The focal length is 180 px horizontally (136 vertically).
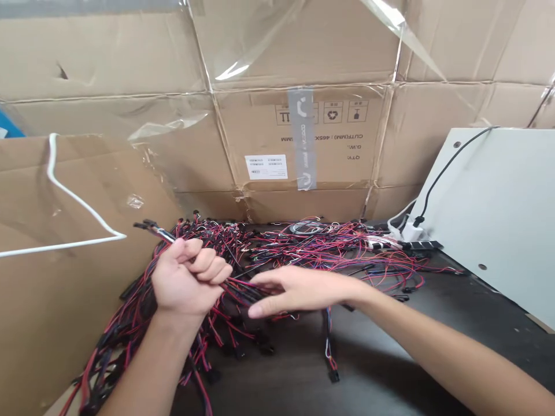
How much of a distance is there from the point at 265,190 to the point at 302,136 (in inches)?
8.09

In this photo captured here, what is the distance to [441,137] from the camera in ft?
1.280

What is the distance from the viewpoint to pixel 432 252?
0.421 metres

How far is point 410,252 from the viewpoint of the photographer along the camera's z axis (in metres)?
0.421

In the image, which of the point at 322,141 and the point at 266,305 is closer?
the point at 266,305

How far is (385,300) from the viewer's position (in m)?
0.188

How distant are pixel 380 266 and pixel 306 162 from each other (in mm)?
372

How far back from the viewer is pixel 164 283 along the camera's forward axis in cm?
21.2

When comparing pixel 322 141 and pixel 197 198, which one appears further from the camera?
pixel 197 198

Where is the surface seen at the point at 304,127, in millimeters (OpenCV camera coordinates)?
(58, -234, 390)

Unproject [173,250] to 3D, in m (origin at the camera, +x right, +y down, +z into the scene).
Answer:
(-0.122, 0.067, 0.230)

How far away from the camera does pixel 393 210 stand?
51.6 centimetres

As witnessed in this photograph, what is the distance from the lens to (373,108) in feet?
1.149

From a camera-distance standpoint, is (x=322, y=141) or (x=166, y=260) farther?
(x=322, y=141)

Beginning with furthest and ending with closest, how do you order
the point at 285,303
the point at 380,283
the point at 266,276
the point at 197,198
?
the point at 197,198
the point at 380,283
the point at 266,276
the point at 285,303

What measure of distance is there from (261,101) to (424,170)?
44.7 cm

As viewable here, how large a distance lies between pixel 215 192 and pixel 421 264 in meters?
0.582

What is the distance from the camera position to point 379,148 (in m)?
0.397

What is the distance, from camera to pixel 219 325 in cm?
32.0

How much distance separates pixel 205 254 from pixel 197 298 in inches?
2.58

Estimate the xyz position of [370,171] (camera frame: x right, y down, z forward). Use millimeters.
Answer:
(234, -122, 433)

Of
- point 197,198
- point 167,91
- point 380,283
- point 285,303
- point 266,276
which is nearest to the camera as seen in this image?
point 285,303

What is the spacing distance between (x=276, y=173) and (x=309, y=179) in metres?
0.086
